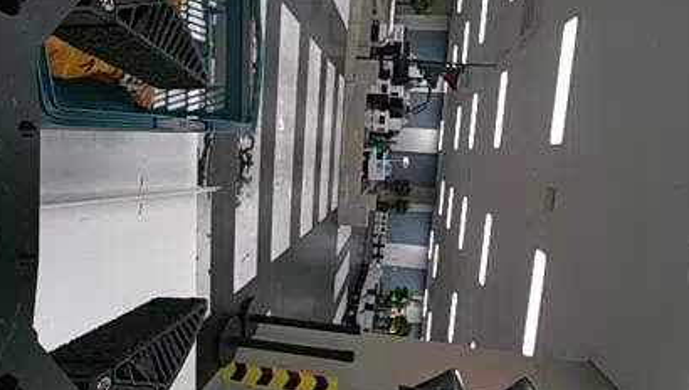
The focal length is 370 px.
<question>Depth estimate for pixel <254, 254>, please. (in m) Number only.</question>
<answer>2.91</answer>
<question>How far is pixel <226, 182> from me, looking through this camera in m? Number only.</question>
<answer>2.34</answer>
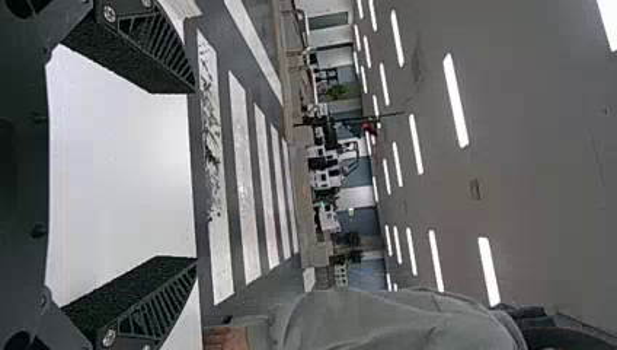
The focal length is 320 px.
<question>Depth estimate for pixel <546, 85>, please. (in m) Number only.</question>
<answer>2.43</answer>
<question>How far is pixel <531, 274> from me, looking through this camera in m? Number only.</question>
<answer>2.93</answer>
